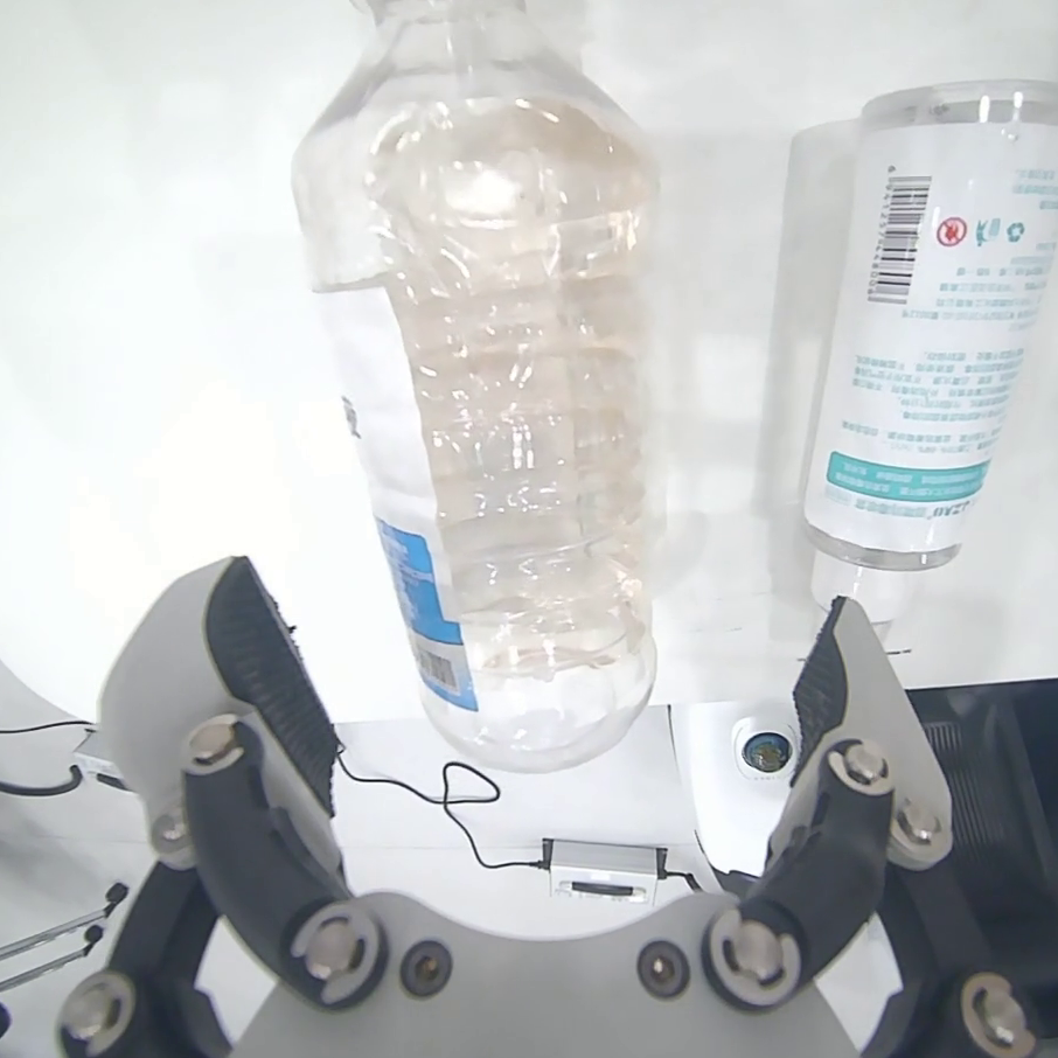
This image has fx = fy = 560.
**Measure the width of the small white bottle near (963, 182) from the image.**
Roughly 36 mm

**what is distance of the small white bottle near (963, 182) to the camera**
Roughly 91 mm

